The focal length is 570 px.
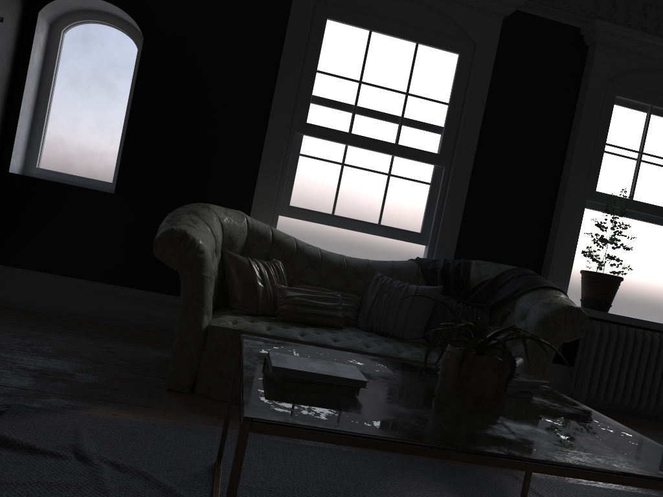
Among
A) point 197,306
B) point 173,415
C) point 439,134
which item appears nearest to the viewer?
point 173,415

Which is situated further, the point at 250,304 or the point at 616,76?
the point at 616,76

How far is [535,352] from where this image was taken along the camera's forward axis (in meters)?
3.66

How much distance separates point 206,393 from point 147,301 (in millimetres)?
1772

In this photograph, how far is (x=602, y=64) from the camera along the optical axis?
5.26 meters

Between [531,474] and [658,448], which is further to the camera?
[531,474]

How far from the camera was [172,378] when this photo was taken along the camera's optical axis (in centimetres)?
331

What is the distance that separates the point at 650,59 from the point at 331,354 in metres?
4.74

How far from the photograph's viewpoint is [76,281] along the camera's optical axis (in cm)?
477

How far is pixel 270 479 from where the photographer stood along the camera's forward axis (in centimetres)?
239

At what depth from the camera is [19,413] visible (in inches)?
101

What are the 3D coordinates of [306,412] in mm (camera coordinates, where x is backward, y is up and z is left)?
(-1514, -403, 66)

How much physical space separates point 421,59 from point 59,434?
411 cm

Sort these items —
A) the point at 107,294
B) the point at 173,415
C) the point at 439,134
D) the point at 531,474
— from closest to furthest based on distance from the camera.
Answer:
the point at 531,474
the point at 173,415
the point at 107,294
the point at 439,134

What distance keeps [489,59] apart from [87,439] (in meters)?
4.41

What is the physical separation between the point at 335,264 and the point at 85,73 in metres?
2.80

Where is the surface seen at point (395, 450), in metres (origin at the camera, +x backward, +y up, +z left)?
(-1.44, -0.48, -0.16)

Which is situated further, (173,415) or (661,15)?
(661,15)

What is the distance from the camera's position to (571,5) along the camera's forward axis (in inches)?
208

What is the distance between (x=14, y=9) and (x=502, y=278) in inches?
167

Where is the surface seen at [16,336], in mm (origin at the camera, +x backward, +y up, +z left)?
(-3854, -512, 2115)

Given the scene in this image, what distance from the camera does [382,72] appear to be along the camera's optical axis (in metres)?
5.00

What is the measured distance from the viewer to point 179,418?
292 cm
